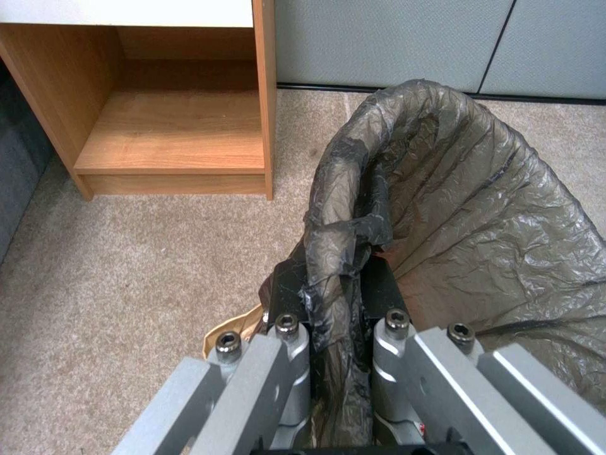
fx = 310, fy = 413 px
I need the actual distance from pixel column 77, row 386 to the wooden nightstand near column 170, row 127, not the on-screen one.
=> Pixel column 77, row 386 and the wooden nightstand near column 170, row 127 sit about 0.398 meters from each other.
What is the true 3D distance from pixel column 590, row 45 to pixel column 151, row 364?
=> Measured in 3D, the distance from pixel column 590, row 45 to pixel column 151, row 364 is 1.120 meters.
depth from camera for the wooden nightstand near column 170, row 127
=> The distance between the lens and the wooden nightstand near column 170, row 127 is 0.657 meters.
